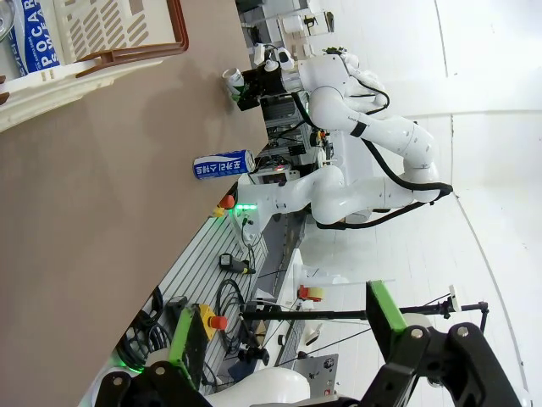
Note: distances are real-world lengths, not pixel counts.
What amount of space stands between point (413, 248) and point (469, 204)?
3.752 feet

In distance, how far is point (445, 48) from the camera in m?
2.816

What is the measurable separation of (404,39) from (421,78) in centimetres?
51.0

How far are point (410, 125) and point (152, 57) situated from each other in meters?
0.776

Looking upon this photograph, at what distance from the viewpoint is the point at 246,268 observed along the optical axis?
1.104 m

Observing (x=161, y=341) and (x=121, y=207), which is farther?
(x=161, y=341)

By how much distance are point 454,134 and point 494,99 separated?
0.752m

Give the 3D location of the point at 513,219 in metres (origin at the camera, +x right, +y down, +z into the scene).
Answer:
(2.896, 0.105, 2.746)

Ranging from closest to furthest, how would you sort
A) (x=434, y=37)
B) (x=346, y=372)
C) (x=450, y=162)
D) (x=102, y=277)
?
(x=102, y=277) < (x=346, y=372) < (x=434, y=37) < (x=450, y=162)

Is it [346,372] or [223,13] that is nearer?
[223,13]

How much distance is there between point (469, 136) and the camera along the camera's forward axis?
10.641ft

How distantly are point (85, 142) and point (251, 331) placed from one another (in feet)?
3.007

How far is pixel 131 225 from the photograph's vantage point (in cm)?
51.0

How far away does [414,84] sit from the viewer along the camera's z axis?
3.172m

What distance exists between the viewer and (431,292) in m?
2.364

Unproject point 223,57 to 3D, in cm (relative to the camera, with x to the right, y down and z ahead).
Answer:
(-14.2, -52.9, 97.1)

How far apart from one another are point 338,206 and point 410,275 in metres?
1.965

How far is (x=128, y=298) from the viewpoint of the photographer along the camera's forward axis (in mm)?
480

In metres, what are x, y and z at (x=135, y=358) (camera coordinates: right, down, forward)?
(-0.276, 0.314, 0.562)

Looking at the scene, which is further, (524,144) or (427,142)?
(524,144)

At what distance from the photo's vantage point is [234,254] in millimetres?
1150

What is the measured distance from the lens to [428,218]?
3270 mm

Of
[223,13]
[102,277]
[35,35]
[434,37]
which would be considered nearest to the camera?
[35,35]
